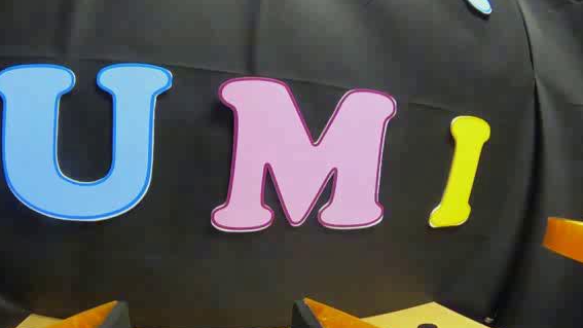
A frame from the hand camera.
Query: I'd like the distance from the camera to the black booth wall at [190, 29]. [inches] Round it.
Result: About 21 inches.
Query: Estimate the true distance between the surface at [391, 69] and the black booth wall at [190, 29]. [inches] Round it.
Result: About 16 inches, straight-line.
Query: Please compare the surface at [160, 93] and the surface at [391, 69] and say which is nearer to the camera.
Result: The surface at [160, 93] is nearer.
